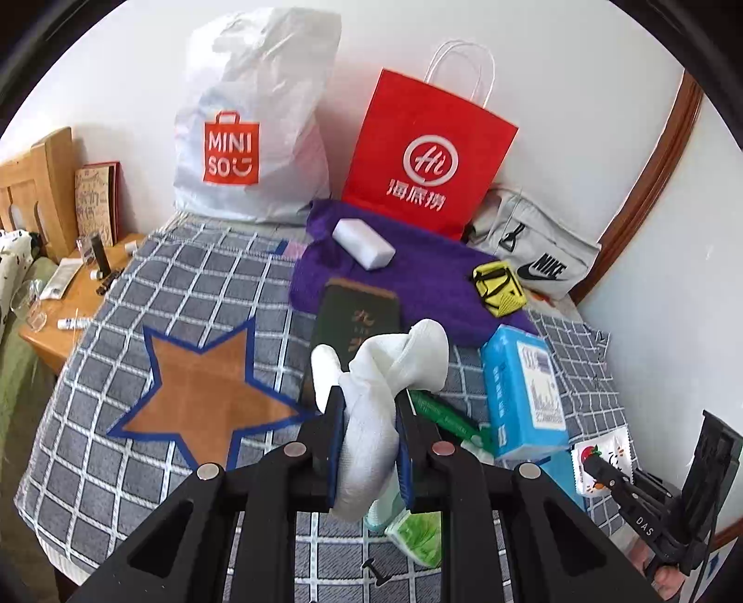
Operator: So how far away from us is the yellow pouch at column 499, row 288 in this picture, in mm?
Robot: 443 millimetres
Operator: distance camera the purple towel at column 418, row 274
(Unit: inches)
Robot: 17.2 inches
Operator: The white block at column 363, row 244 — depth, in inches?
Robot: 14.9 inches
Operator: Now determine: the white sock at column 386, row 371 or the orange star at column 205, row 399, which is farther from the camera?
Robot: the orange star
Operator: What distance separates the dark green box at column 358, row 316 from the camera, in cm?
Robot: 26.4 centimetres
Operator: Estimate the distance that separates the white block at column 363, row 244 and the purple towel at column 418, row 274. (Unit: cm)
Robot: 10.8 centimetres
